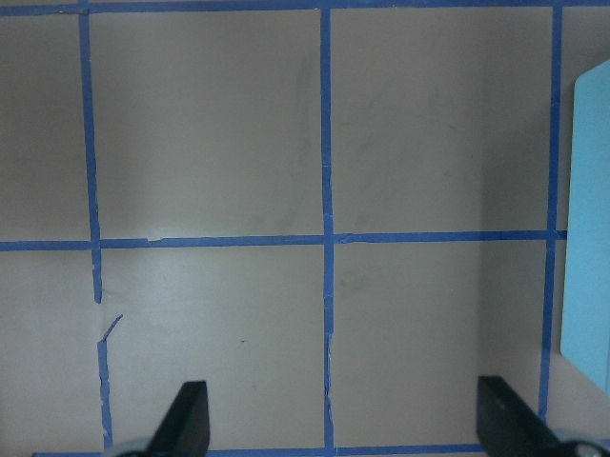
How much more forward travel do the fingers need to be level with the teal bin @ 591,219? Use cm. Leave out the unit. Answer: 26.7
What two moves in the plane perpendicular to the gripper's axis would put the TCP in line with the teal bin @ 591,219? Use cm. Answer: right by 26.1, up by 4.2
